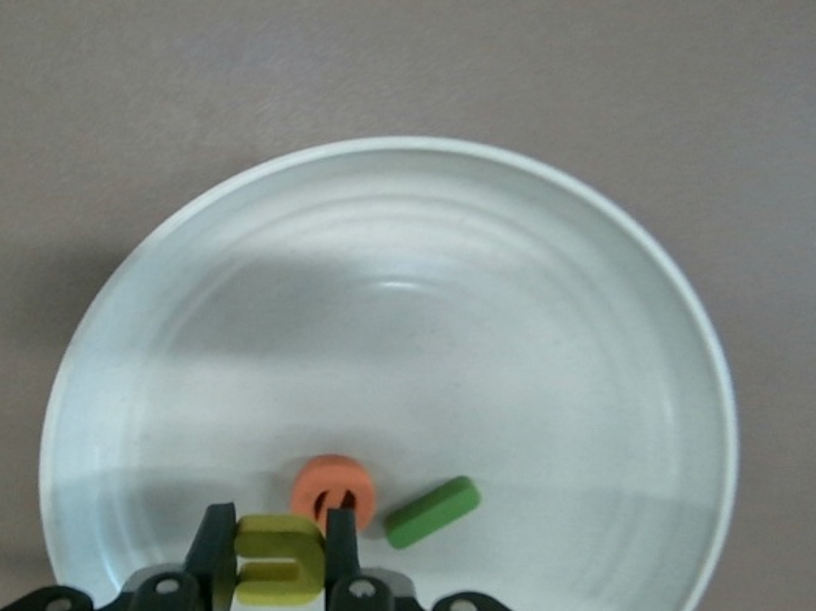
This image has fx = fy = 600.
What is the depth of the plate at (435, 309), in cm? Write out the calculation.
Real span: about 18.7 cm
Opposite edges: (73, 340), (735, 443)
Span in the image = sqrt((735 - 73)^2 + (443 - 340)^2) = 670 px
Depth = focal length * real span / span in the image = 600 * 18.7 / 670 = 16.7 cm
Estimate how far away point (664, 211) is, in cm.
18.3
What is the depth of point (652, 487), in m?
0.19
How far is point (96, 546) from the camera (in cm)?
17.7
